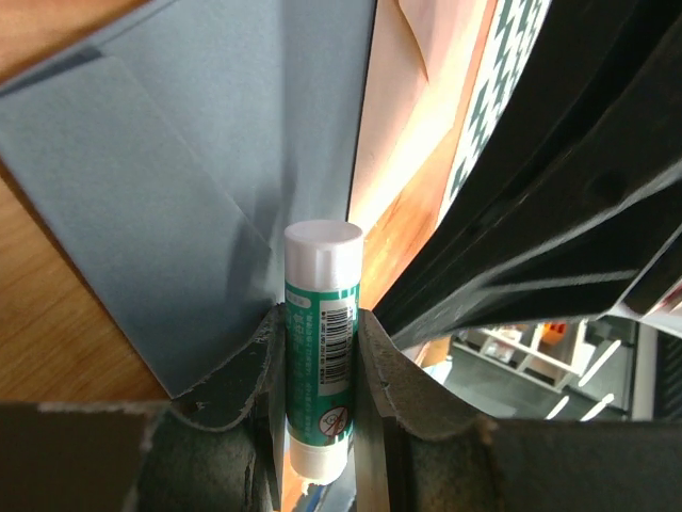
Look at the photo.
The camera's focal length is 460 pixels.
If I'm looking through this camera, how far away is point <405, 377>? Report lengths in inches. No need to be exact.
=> 4 in, roughly.
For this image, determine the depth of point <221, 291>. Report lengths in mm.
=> It's 112 mm away.
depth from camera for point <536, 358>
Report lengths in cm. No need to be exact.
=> That's 446 cm.
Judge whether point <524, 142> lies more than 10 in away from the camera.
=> No.
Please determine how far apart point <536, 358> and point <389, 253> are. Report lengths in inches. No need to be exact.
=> Roughly 184 in in a straight line.
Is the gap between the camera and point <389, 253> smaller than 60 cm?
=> Yes.
